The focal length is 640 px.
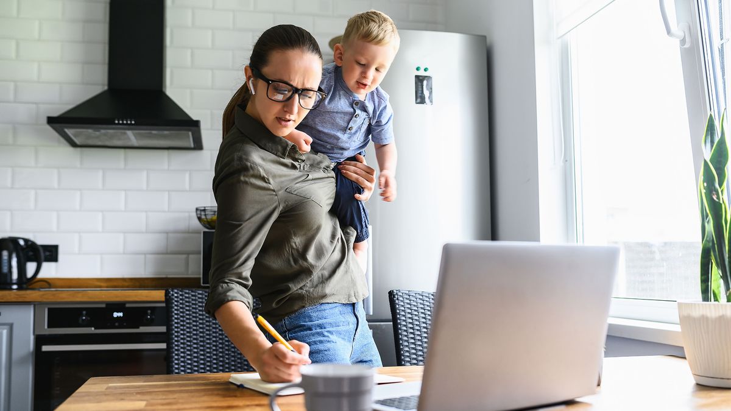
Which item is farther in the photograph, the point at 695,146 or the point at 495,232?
the point at 495,232

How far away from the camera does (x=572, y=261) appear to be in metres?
0.87

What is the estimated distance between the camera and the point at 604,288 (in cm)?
93

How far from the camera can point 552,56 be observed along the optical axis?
269cm

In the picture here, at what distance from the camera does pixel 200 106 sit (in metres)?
3.43

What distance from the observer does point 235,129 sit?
1283mm

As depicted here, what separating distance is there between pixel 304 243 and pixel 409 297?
56 centimetres

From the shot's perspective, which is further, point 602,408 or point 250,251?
point 250,251

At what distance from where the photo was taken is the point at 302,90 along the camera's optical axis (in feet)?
4.06

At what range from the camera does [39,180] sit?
3275mm

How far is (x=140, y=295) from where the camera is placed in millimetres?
2730

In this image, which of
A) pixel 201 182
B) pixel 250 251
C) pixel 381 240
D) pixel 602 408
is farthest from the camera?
pixel 201 182

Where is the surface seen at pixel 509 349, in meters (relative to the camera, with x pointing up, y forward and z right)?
(-0.19, 0.85, 0.19)

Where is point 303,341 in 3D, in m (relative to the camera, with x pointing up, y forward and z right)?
(-0.26, 1.25, -0.12)

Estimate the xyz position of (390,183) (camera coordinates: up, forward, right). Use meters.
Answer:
(0.05, 1.61, 0.06)

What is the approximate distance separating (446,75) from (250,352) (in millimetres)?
2211

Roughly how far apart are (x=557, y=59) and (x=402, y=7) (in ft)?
4.14

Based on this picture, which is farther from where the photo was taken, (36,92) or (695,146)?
(36,92)

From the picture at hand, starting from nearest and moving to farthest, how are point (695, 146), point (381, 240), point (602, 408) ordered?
point (602, 408), point (695, 146), point (381, 240)

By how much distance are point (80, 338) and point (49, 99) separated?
134cm

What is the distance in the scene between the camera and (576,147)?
2.64m

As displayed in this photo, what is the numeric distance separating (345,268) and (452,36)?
198cm

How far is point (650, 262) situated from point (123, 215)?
8.21 ft
